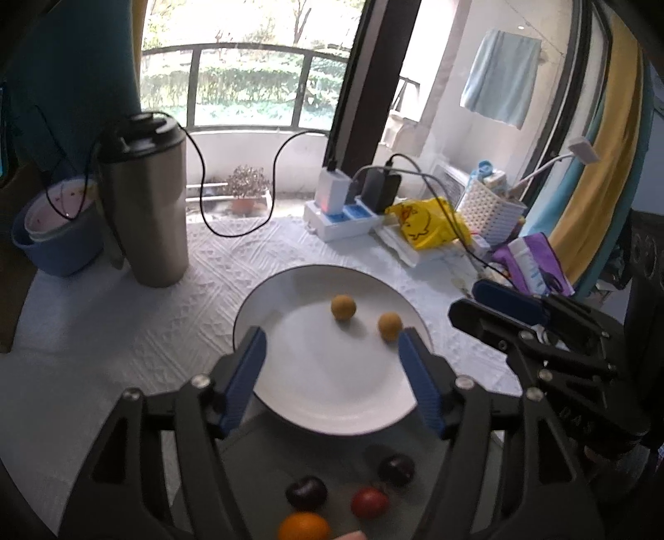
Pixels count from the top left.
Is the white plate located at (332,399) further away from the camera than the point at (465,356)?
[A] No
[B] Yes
[A]

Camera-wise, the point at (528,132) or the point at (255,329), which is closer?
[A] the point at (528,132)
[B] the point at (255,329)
[B]

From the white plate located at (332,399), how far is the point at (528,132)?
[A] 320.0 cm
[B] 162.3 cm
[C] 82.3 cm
[B]

